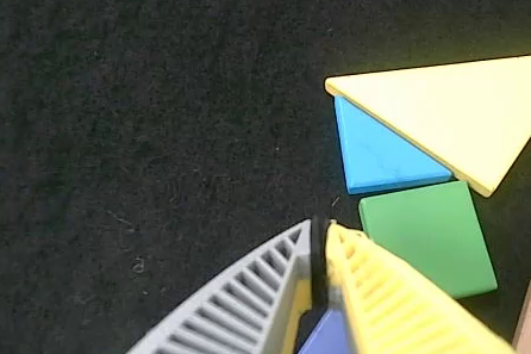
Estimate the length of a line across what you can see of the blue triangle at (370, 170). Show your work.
Actual size ≈ 2.4 cm
Endpoints: (355, 193), (395, 134)
Size in pixels = √((395 - 355)² + (193 - 134)²) = 71 px
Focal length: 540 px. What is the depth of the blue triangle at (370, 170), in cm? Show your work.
Distance from the camera = focal length · actual size / size in pixels = 540 · 2.4 / 71 = 18.3 cm
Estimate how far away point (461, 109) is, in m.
0.186
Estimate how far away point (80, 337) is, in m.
0.160
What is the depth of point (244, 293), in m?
0.101
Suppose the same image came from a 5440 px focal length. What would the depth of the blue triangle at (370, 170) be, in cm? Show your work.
Distance from the camera = focal length · actual size / size in pixels = 5440 · 2.4 / 71 = 183.9 cm
